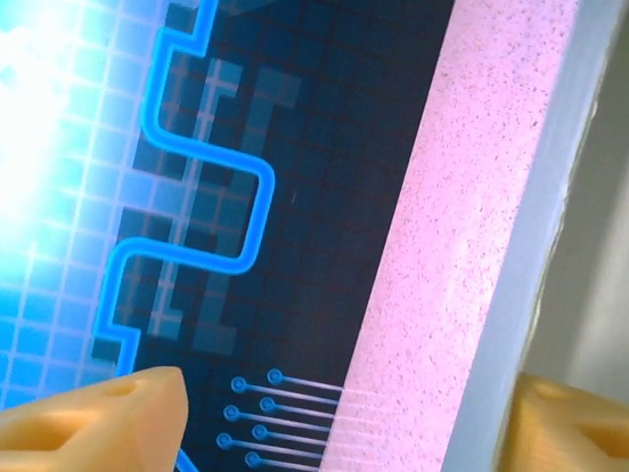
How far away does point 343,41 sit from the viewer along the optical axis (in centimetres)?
47.5

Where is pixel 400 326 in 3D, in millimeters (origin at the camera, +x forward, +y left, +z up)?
(423, -82, -86)

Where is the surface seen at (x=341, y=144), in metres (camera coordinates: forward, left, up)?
(0.493, -0.030, 0.102)

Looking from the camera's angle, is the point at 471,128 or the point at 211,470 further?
the point at 211,470

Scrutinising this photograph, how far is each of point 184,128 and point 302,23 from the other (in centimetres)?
16.8

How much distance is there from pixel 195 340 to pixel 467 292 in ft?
1.06

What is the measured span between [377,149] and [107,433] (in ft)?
1.51

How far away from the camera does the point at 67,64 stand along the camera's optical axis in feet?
1.47

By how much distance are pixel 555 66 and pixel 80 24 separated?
43.6cm

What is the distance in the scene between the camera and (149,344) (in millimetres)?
506

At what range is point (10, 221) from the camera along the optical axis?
1.533 feet

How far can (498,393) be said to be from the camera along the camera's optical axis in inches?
3.33

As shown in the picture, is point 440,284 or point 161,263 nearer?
point 440,284

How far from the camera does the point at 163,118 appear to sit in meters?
0.47

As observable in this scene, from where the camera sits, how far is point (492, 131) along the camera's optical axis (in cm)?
33.9

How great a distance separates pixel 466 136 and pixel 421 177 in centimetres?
8.6

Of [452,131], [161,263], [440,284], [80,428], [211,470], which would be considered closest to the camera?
[80,428]

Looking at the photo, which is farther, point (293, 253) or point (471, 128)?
point (293, 253)

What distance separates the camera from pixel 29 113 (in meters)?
0.45

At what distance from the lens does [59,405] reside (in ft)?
0.25

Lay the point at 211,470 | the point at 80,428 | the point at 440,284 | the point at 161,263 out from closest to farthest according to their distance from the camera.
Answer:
the point at 80,428, the point at 440,284, the point at 161,263, the point at 211,470

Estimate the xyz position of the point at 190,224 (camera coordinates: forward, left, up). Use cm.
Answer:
(48.9, 13.5, 1.3)

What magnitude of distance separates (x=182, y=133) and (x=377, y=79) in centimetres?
22.0
